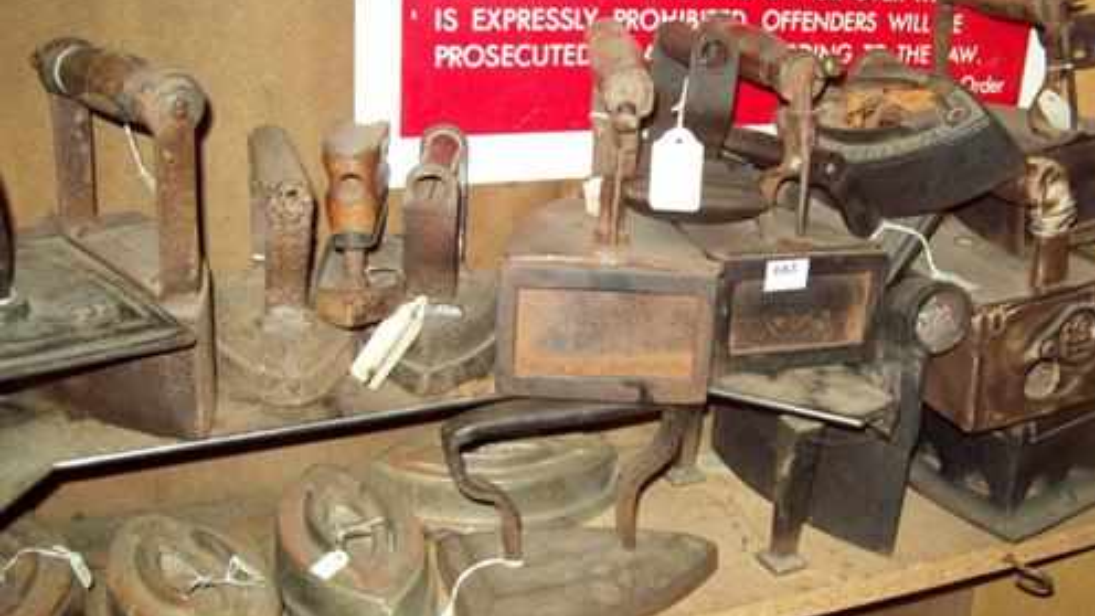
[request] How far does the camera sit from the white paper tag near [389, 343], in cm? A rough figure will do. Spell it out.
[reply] one hundred eighteen centimetres
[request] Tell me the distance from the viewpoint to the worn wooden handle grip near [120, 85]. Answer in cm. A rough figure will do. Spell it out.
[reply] one hundred ten centimetres
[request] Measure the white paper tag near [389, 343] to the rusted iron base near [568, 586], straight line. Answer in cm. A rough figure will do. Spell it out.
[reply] twenty-one centimetres
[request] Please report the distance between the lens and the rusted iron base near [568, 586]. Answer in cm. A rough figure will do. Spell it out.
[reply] one hundred twenty-six centimetres
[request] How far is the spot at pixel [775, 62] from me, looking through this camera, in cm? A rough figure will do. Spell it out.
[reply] one hundred eighteen centimetres
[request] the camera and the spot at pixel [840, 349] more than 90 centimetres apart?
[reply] yes
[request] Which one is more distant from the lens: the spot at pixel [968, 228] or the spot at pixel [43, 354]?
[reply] the spot at pixel [968, 228]
